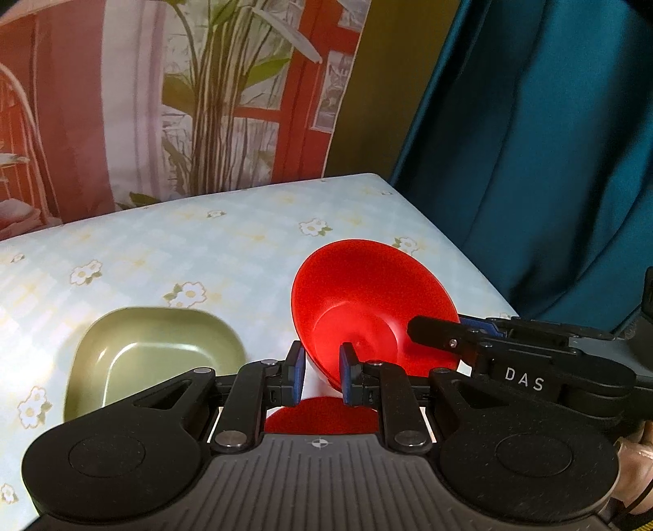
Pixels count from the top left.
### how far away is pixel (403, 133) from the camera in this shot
25.6 inches.

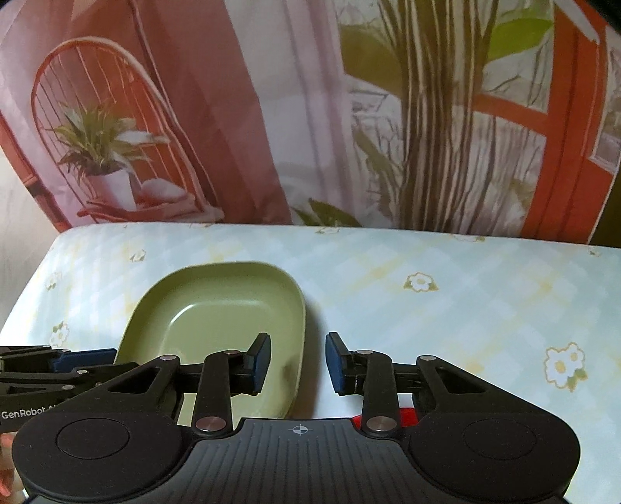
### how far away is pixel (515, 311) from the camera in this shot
6.9 inches.

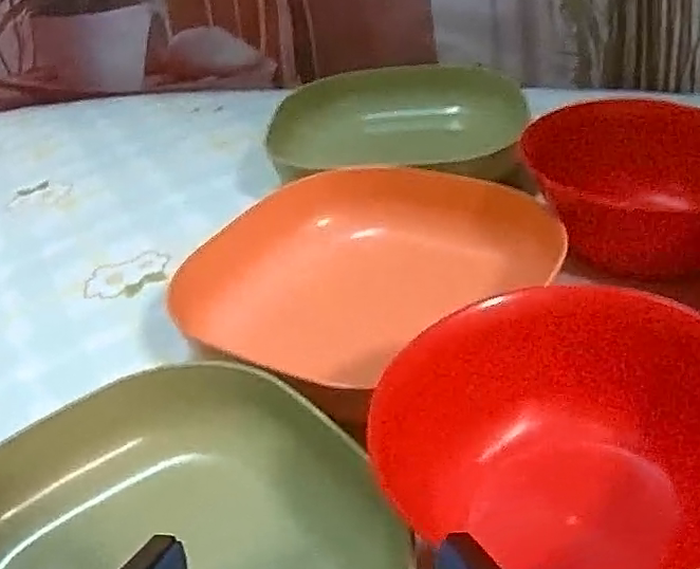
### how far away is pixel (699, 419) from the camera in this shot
8.7 inches.

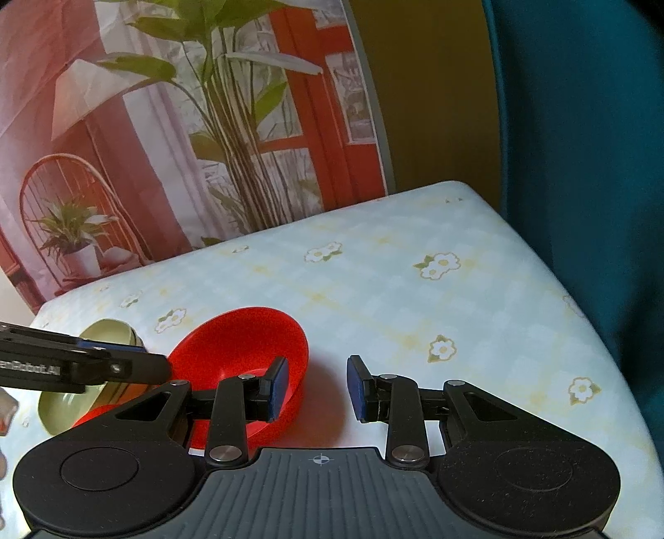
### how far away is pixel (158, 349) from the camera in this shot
12.3 inches.

